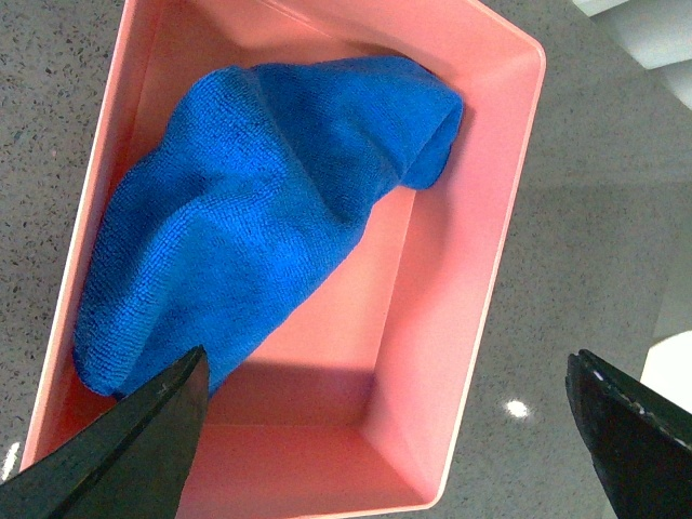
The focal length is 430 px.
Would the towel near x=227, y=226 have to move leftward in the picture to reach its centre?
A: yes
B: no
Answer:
B
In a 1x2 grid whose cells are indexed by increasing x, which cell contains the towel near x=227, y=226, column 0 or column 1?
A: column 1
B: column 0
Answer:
B
